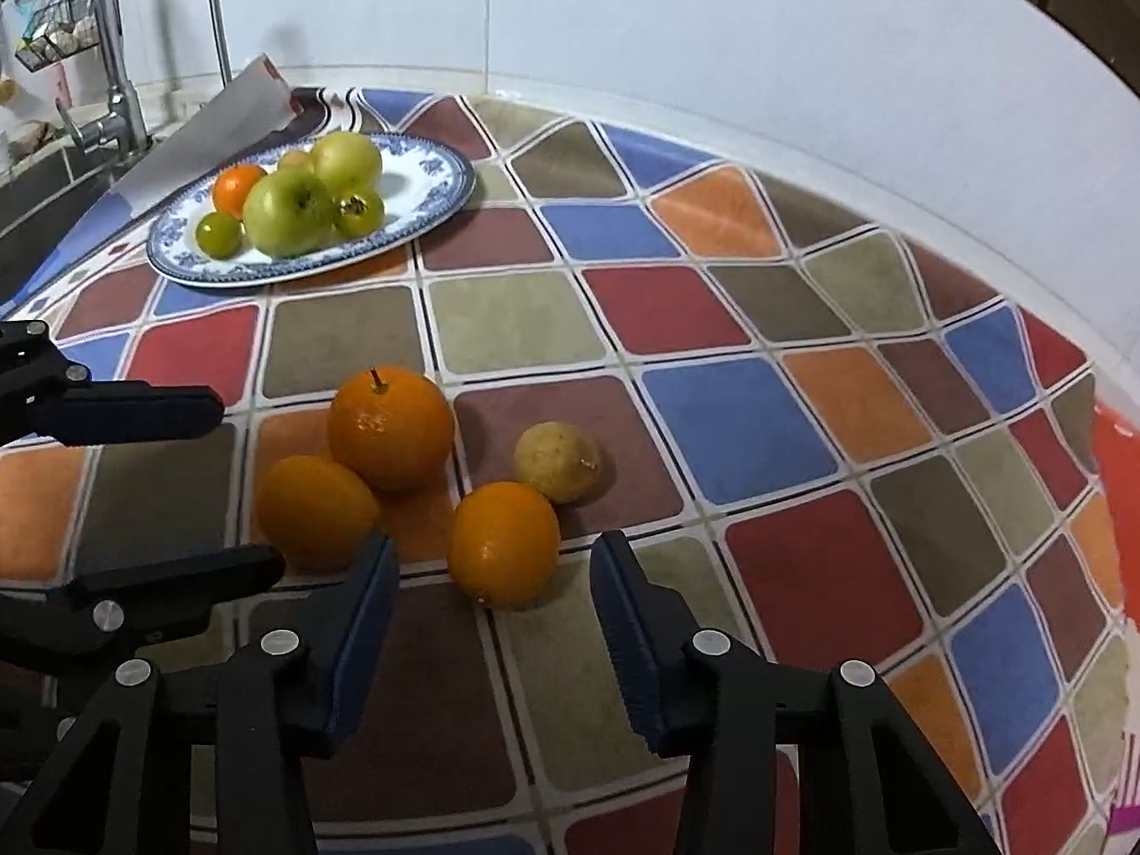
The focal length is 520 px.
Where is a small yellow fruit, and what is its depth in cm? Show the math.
Position in the image: (559, 461)
Edges: (521, 436), (596, 485)
Apparent span = √((596 - 521)² + (485 - 436)²) = 90 px
True span ≈ 2.8 cm
Distance = focal length · true span / apparent span = 520 · 2.8 / 90 = 16.2 cm
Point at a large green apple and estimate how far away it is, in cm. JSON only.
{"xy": [288, 211], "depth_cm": 23.3}
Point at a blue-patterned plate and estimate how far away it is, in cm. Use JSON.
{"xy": [428, 180], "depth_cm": 31.7}
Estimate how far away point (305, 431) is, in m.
0.186
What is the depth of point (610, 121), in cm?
32.3
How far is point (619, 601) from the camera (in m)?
0.094
